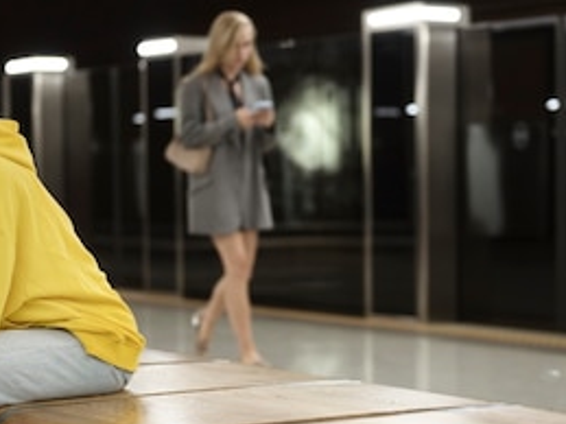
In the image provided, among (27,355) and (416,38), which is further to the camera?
(416,38)

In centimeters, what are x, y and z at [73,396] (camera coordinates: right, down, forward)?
(-54, 48, 467)

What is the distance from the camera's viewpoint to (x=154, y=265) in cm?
1711

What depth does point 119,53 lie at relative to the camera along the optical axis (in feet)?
57.2

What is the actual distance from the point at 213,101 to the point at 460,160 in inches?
143

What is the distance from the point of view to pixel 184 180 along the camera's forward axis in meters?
16.5

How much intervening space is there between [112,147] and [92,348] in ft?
44.6

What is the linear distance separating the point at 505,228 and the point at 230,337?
90.7 inches

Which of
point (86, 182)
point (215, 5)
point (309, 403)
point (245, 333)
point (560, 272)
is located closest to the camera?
point (309, 403)

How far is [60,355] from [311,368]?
219 inches

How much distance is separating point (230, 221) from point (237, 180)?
0.77 feet

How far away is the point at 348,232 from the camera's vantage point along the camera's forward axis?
567 inches

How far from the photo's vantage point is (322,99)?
14721 millimetres

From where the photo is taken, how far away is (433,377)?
9.64m

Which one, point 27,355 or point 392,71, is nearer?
point 27,355

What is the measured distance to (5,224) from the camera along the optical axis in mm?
4518

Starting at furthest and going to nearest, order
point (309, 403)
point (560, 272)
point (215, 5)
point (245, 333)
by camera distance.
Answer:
point (215, 5)
point (560, 272)
point (245, 333)
point (309, 403)

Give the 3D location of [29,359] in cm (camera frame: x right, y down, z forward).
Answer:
(-63, 37, 454)

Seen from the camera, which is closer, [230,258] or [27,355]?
[27,355]

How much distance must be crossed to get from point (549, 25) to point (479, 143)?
43.3 inches

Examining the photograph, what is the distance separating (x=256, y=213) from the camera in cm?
1030

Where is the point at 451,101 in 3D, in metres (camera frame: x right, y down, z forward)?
(1.23, -0.80, 13.24)

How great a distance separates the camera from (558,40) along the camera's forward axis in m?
12.6
